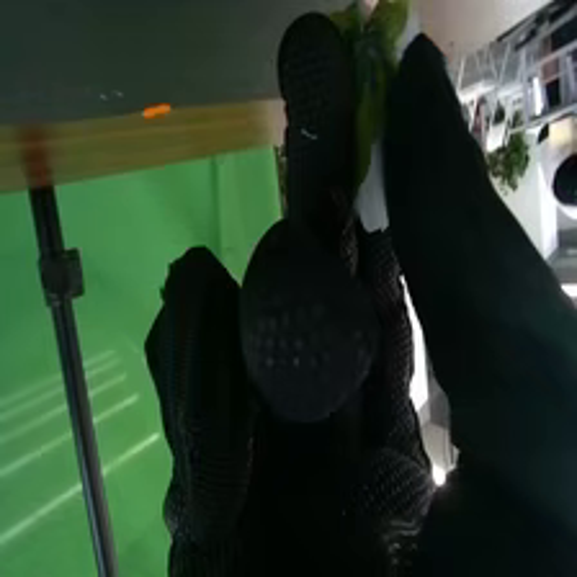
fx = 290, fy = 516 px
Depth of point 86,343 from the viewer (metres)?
0.967 metres
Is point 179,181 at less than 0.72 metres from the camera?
no
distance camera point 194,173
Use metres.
1.205 metres
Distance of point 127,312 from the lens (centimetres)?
104.5 centimetres
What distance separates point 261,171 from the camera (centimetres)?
141.0 centimetres
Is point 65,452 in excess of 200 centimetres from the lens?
no
